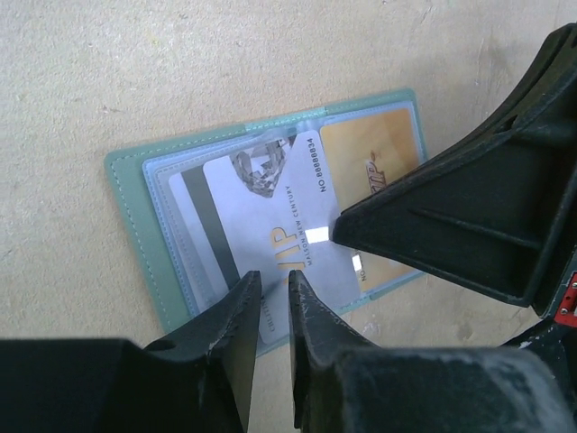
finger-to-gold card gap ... 8.6 cm
